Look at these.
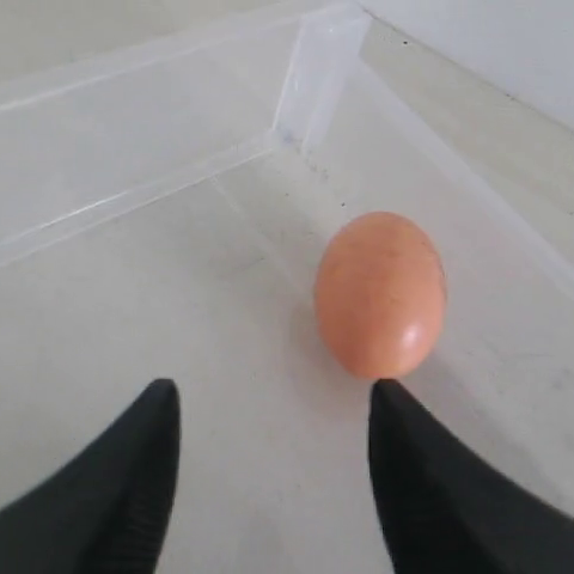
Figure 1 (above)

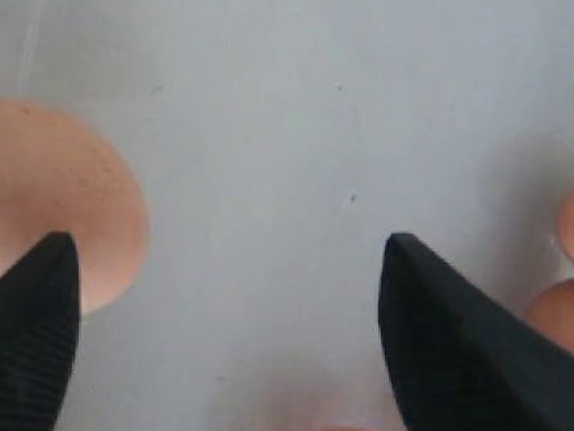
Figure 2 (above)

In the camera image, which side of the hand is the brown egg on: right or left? left
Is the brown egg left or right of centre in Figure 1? right
